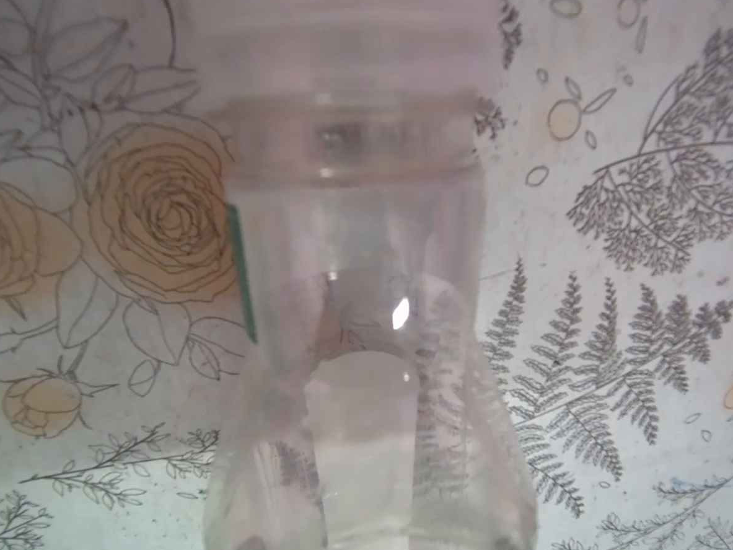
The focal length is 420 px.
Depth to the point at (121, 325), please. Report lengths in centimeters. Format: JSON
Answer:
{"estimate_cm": 10.6}
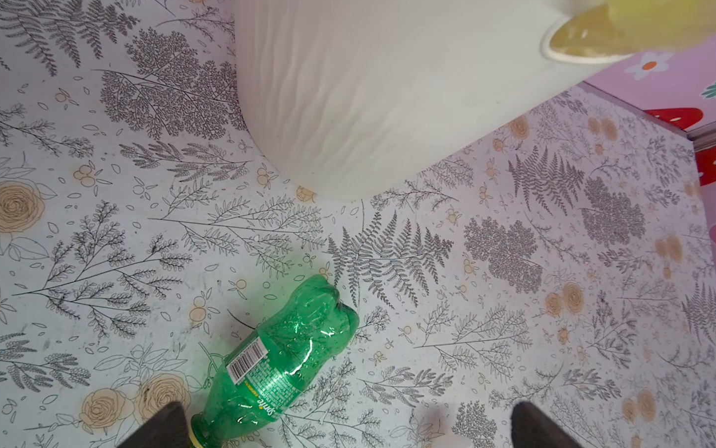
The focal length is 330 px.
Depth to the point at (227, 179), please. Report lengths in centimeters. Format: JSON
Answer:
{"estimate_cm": 32.0}
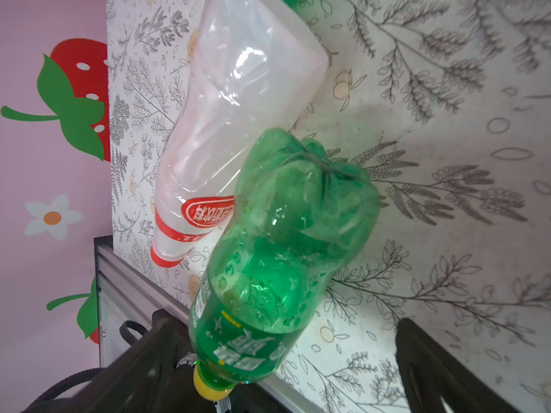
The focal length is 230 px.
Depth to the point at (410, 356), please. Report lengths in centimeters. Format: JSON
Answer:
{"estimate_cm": 8.3}
